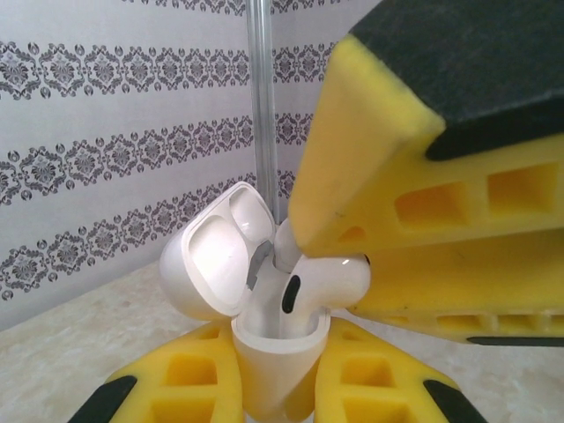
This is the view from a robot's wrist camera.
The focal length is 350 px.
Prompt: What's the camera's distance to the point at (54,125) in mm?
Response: It's roughly 496 mm from the lens.

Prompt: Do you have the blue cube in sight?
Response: no

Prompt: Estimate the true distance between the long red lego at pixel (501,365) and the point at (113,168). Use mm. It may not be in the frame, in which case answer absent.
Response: absent

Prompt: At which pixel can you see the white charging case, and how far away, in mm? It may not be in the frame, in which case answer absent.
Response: (278,348), 66 mm

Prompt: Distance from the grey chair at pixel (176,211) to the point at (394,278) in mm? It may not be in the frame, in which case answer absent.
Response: absent

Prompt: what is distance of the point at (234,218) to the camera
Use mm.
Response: 95 mm.

